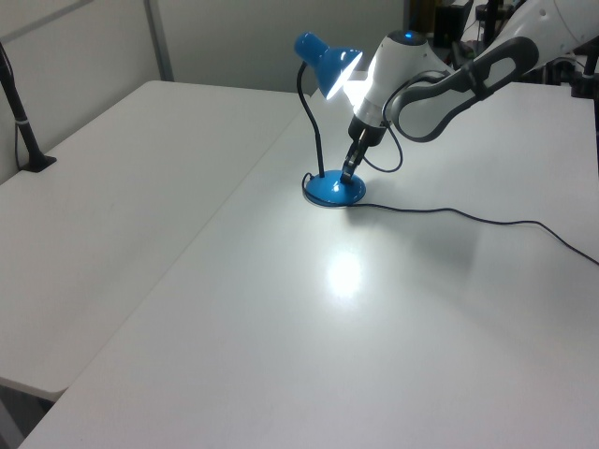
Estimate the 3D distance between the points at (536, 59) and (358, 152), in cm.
39.2
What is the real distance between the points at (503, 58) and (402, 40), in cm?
19.9
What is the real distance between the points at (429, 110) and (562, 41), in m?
0.22
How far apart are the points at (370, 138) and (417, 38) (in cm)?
21.6
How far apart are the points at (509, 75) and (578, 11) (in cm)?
12.7
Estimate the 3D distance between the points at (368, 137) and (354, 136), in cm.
3.0
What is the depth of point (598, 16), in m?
0.84
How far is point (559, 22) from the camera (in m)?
0.86
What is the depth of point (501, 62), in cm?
89.4
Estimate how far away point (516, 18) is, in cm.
90.0
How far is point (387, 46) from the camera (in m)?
1.02
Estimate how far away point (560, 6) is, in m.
0.86
